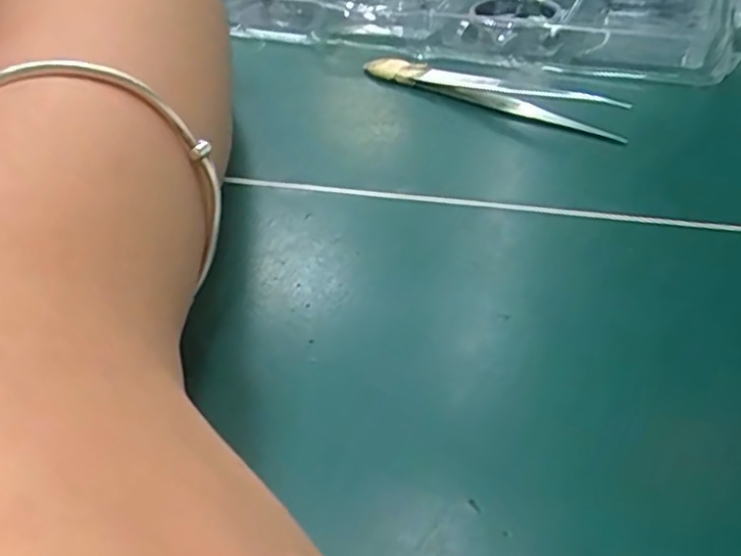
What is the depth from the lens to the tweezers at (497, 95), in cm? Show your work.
Edge pixels: (365, 72), (625, 138)
Real size parallel to the image plane: about 10.1 cm
Size in the image = sqrt((625 - 365)^2 + (138 - 72)^2) = 268 px
Focal length: about 660 px
Distance from the camera = focal length * real size / size in the image = 660 * 10.1 / 268 = 24.9 cm
